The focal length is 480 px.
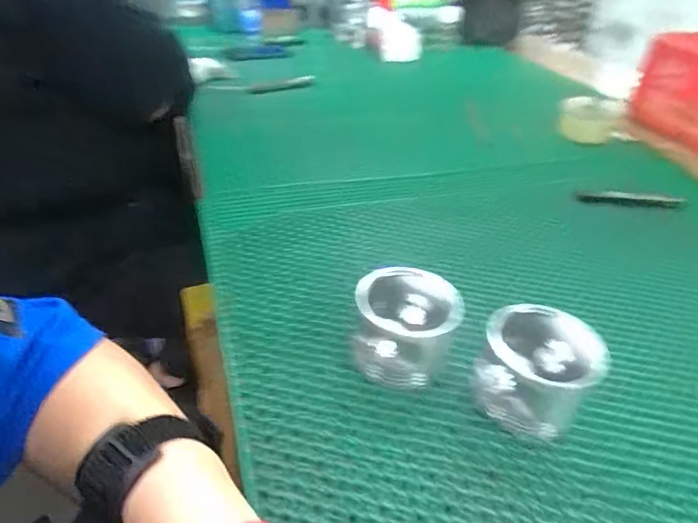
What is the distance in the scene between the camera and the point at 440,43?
1236mm

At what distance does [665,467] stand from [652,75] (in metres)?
0.83

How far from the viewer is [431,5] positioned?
120.5 cm

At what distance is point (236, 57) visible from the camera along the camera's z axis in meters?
1.10

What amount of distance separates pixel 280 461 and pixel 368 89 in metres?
0.93

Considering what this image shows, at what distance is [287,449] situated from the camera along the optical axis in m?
0.34

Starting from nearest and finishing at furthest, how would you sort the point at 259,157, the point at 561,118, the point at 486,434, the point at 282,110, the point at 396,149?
the point at 486,434
the point at 561,118
the point at 282,110
the point at 259,157
the point at 396,149

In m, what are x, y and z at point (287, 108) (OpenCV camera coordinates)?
(-0.124, -0.306, 0.969)

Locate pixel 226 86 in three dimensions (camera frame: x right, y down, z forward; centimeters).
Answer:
(-23.0, -32.9, 90.7)

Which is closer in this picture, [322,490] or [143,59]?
[322,490]

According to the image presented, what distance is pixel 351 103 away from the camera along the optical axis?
109.3 centimetres

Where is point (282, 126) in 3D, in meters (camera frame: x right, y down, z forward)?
(-0.142, -0.288, 1.028)

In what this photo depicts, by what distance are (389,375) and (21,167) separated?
65.3 cm

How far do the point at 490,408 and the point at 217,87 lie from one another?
0.77 metres

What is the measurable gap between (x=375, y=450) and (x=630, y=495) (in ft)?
0.58

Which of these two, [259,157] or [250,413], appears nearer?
[250,413]

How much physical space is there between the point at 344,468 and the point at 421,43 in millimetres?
1148

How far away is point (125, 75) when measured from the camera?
0.74 meters

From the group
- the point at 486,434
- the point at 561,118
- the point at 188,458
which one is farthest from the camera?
the point at 561,118

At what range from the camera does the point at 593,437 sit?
14.18 inches

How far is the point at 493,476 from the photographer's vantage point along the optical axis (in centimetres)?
33.6

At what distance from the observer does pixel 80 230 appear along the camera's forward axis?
77.0 cm

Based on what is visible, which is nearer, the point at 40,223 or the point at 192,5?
the point at 40,223
